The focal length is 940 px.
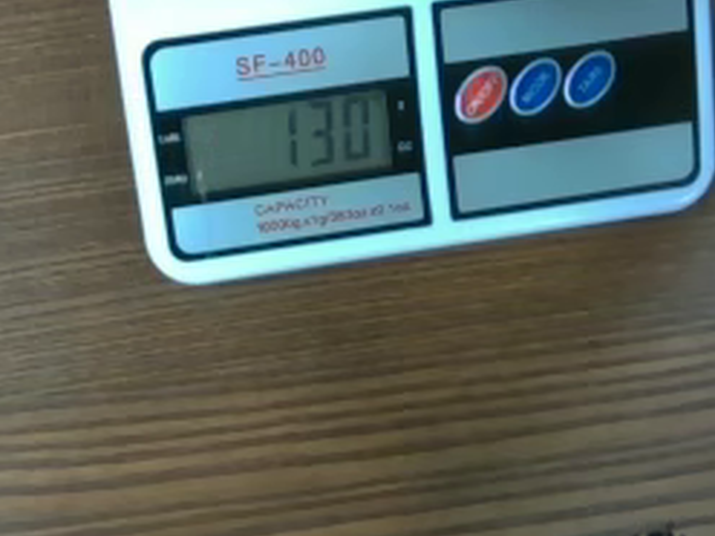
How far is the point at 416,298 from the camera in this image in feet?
0.873

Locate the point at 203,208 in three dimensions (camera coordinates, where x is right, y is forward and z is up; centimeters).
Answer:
(-4.0, 23.5, 1.5)

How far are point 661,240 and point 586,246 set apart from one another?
0.072 feet

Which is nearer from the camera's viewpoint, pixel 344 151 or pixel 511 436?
pixel 344 151

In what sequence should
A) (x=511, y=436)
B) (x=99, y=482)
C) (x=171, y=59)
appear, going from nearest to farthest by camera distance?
1. (x=171, y=59)
2. (x=99, y=482)
3. (x=511, y=436)

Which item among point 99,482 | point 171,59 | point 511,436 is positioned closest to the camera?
point 171,59

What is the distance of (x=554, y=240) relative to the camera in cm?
27.3

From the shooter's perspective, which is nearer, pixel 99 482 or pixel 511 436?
pixel 99 482

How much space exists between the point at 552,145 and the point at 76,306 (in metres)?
0.133

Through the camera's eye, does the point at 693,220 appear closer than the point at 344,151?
No

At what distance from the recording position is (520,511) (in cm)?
27.7

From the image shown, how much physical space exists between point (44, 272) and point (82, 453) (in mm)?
51

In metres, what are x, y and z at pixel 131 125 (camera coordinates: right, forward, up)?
(-0.057, 0.228, 0.036)

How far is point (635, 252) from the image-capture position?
0.912 ft

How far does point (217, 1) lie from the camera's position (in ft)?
0.745

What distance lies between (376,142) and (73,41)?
3.35 inches

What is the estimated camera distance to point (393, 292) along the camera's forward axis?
265 mm

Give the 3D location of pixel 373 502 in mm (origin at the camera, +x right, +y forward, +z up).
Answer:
(3, 268, -66)

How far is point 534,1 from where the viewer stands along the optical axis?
0.243 m

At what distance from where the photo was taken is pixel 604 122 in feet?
0.830

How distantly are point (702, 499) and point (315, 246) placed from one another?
139 millimetres

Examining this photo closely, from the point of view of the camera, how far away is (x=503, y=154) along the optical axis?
9.81 inches

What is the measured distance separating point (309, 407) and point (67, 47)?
11.9 centimetres
